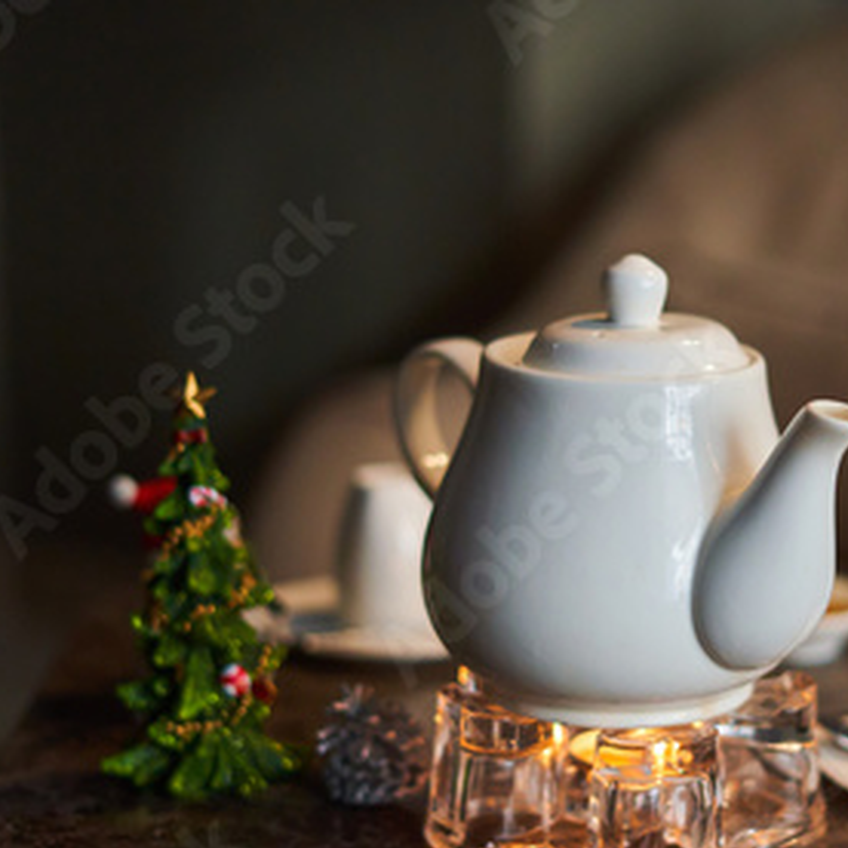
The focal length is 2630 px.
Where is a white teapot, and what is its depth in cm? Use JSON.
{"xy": [622, 514], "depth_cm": 88.2}
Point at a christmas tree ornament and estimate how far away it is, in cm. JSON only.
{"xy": [198, 631], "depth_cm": 100.8}
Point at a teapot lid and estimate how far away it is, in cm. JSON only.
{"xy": [634, 333], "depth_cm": 90.2}
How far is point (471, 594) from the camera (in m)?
0.904
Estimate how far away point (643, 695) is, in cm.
89.5
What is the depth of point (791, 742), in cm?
97.1
